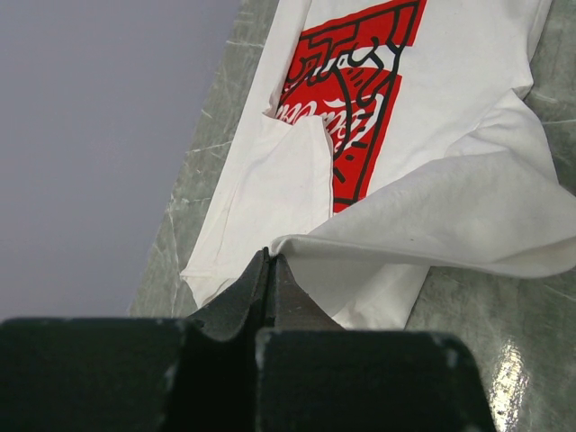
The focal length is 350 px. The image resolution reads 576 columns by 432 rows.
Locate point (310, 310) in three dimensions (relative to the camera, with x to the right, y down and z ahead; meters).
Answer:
(0.006, 0.023, 0.087)

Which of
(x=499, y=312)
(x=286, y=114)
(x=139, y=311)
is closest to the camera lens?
(x=499, y=312)

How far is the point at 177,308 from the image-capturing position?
0.557 meters

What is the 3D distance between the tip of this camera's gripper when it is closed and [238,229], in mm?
342

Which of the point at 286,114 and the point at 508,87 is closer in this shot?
the point at 508,87

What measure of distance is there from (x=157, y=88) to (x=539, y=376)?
0.681 metres

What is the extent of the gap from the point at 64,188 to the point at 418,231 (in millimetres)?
601

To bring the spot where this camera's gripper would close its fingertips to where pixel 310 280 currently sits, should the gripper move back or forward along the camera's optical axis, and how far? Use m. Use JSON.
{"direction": "forward", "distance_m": 0.035}

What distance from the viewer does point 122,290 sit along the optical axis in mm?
680

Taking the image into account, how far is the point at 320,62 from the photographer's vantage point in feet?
1.528

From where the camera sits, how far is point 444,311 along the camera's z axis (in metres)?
0.271

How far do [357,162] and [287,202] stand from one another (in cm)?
10.3

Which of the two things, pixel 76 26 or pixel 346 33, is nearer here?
pixel 346 33

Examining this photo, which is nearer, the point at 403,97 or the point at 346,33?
the point at 403,97

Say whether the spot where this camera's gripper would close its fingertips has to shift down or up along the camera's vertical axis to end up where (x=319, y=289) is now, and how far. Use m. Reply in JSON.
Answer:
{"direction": "down", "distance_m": 0.022}

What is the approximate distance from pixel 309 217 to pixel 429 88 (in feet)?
0.582

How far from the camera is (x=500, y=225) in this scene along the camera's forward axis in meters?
0.191

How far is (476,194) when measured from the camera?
0.195 m

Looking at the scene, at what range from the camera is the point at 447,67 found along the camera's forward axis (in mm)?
325

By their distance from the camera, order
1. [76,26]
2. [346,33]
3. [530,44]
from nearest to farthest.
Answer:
[530,44], [346,33], [76,26]

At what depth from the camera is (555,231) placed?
0.184 m

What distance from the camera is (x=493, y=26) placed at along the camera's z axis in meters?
0.299

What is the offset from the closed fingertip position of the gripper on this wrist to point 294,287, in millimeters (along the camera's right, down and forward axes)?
(8, 2, -47)

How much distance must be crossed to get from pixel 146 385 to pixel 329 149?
38.7cm

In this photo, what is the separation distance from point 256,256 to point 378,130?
0.888ft

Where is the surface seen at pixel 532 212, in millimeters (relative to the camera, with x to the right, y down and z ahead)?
(133, -3, 188)

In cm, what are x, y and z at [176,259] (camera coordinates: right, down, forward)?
(-18.9, 7.1, 60.4)
